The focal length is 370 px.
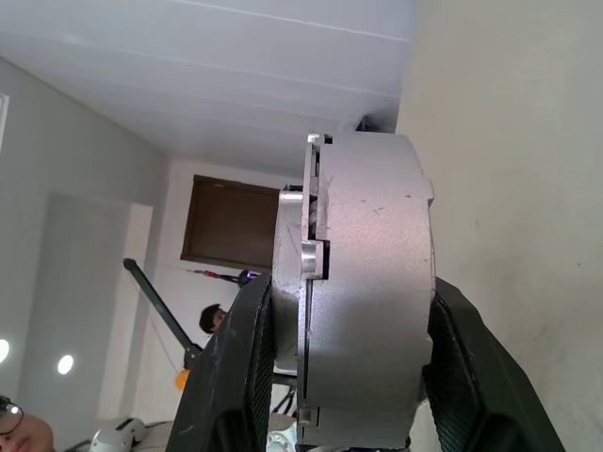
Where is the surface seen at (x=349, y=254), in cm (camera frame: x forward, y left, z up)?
(7.4, -1.0, -0.6)

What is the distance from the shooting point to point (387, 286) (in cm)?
7.3

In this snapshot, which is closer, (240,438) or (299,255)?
(240,438)

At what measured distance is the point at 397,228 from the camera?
0.246 feet

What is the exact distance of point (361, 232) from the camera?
7.5 cm

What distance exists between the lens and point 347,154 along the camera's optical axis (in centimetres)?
8.9

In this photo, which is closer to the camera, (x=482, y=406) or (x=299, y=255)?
(x=482, y=406)

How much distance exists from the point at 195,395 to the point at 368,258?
40mm

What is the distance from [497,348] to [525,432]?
1.3 centimetres

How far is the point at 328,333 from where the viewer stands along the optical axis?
7.4 cm

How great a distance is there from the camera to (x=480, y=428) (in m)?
0.062

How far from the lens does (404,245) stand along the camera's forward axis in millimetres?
74

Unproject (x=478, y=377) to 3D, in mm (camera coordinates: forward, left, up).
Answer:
(65, -32, -27)

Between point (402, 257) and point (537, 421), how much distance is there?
0.034m

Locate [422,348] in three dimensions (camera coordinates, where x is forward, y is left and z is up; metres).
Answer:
(0.072, -0.024, -0.024)

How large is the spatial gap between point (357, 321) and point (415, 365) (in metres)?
0.014

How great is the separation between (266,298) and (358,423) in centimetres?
3.2

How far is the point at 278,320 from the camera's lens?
84 millimetres

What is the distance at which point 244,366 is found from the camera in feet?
0.211
